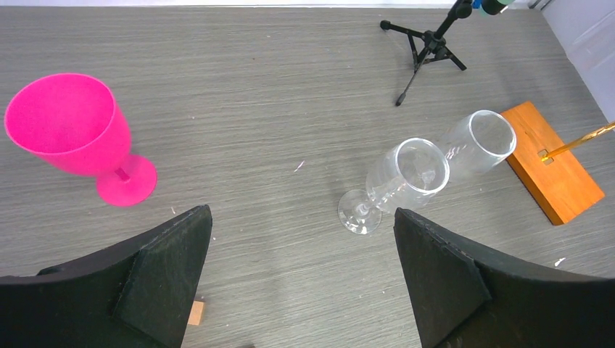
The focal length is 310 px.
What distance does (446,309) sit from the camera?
0.309ft

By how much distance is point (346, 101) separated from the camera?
53.8 cm

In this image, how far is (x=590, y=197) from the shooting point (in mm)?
535

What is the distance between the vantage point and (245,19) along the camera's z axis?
0.564 metres

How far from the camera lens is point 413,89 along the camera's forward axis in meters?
0.579

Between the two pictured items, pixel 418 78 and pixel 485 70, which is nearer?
pixel 418 78

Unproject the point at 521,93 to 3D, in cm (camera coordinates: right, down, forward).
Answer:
(43.7, -16.6, 63.1)

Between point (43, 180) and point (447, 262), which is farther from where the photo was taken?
point (43, 180)

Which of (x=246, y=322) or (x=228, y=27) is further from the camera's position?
(x=228, y=27)

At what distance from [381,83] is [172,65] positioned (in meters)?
0.357

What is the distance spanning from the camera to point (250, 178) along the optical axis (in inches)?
17.85

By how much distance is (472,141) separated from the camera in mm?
332

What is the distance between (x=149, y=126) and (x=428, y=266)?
0.451 metres

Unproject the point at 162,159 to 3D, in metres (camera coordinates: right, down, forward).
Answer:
(-0.204, -0.022, 0.440)

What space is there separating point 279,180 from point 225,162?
0.273ft

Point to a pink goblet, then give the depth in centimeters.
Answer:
(72, 130), 32.9 centimeters

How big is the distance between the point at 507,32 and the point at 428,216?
51.2 cm

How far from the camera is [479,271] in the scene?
7.7cm
